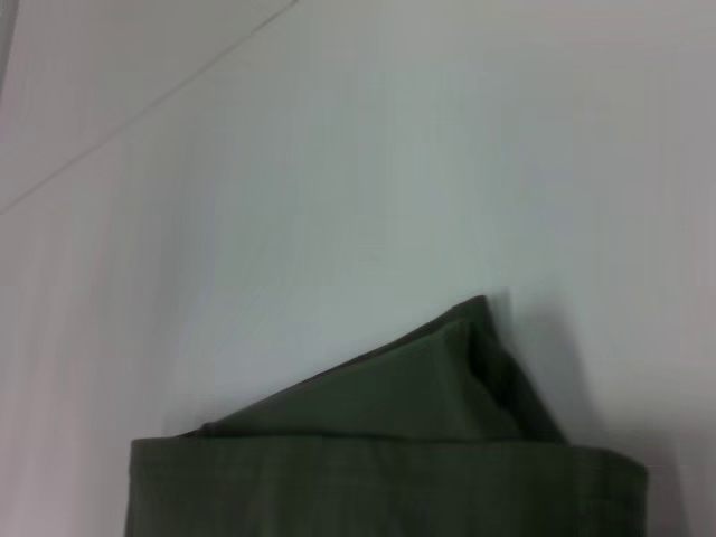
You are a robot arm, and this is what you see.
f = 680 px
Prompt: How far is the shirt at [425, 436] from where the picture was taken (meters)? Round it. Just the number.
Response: 0.26

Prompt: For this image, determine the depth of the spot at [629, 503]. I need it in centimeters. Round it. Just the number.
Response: 20

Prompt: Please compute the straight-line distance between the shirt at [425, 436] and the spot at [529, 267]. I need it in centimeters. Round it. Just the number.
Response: 7

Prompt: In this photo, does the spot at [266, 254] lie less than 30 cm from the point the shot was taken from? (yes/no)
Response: no

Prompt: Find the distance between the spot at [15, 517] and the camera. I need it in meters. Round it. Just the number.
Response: 0.54

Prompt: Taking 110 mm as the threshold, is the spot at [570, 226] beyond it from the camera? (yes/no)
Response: yes

